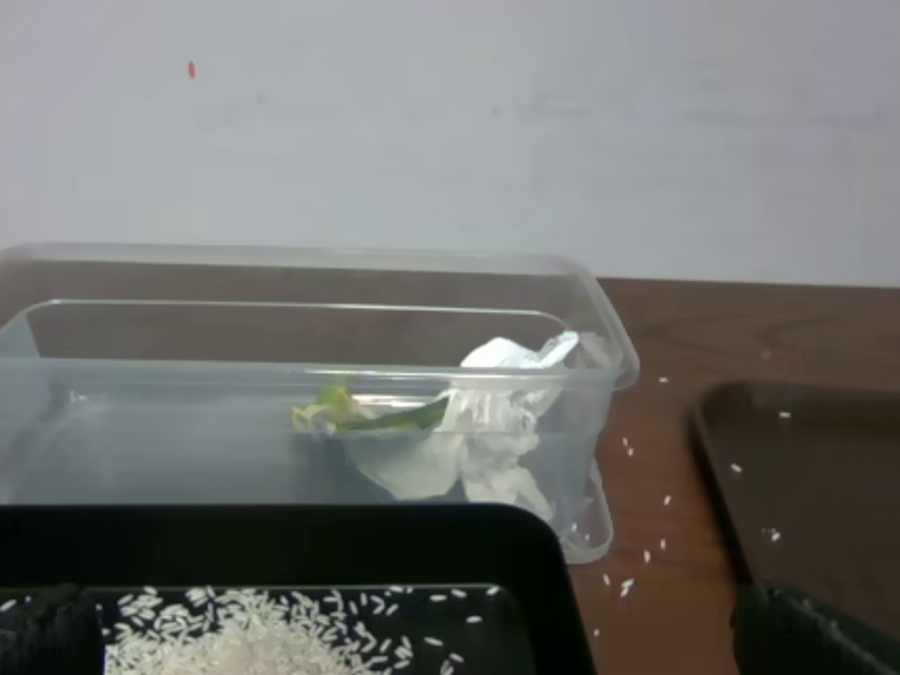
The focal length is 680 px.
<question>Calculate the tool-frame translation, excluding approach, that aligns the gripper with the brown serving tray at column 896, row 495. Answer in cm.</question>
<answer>Right 26.1 cm and down 14.6 cm.</answer>
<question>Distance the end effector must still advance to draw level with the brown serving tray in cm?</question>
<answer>23.0 cm.</answer>
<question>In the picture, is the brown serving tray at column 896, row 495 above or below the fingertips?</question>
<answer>Above.</answer>
